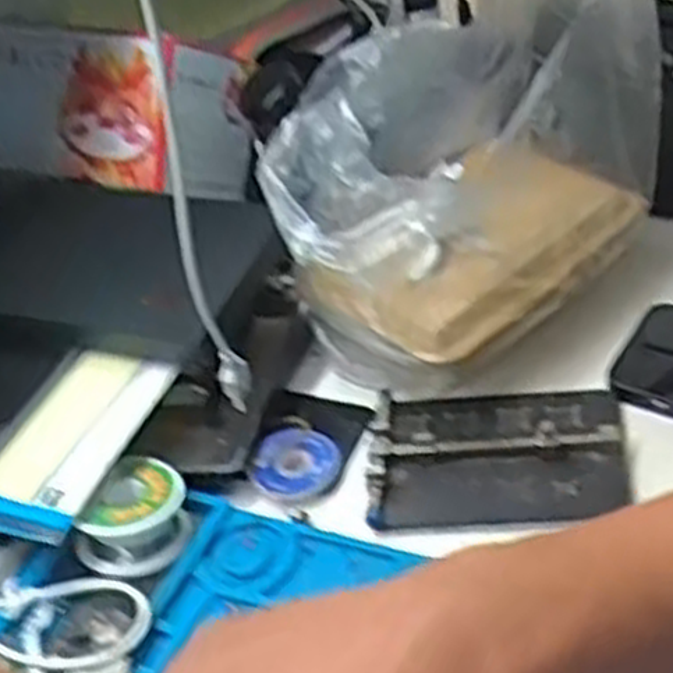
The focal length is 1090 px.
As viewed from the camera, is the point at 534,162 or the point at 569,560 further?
the point at 534,162

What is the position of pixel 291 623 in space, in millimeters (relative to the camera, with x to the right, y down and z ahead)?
(-13, 84, 313)

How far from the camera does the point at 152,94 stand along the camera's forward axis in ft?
2.272

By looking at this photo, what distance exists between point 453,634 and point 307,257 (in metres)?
0.275

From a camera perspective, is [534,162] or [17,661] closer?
[17,661]

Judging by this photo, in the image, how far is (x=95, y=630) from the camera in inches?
19.53

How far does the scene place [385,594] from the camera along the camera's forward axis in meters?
0.313

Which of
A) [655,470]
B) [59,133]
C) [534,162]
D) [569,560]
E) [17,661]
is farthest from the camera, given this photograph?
[59,133]

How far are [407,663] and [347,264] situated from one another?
0.272 m

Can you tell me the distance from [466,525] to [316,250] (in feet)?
0.493

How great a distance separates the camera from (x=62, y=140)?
72.6cm

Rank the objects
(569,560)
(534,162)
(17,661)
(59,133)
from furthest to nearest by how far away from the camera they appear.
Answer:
1. (59,133)
2. (534,162)
3. (17,661)
4. (569,560)

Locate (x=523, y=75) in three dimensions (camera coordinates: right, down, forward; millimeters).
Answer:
(110, -152, 652)

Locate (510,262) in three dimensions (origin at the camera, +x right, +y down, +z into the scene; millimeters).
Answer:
(95, -40, 590)

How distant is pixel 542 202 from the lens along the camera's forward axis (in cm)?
61.0

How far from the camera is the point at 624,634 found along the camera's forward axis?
0.969ft

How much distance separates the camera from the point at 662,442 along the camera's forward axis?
1.798ft

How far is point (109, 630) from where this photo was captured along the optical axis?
0.494m

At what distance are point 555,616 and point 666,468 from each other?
268mm

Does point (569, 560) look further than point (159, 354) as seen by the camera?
No

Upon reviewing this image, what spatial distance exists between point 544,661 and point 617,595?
31 millimetres

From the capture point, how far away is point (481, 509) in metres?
0.521

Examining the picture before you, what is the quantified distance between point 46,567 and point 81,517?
0.111 ft
